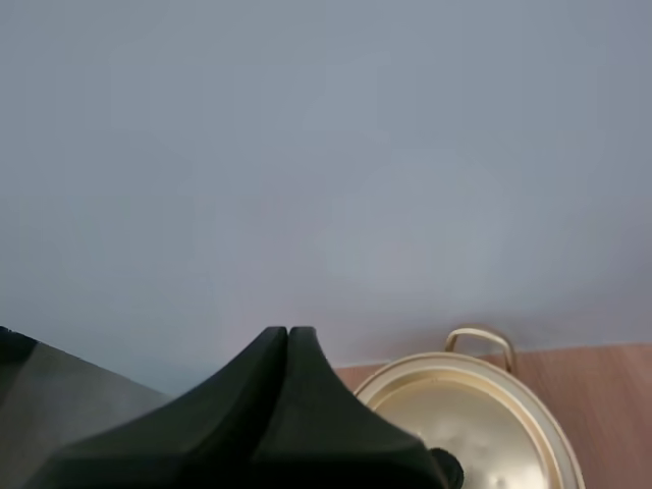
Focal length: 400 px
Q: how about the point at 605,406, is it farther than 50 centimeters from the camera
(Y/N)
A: N
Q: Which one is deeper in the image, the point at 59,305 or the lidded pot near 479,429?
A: The point at 59,305 sits farther back.
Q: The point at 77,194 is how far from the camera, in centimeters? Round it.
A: Roughly 22 centimeters from the viewpoint.
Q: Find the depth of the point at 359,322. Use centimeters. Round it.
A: About 34 centimeters from the camera.
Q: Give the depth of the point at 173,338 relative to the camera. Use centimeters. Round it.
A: Roughly 39 centimeters from the viewpoint.
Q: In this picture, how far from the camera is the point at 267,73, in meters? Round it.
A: About 0.16 meters from the camera.
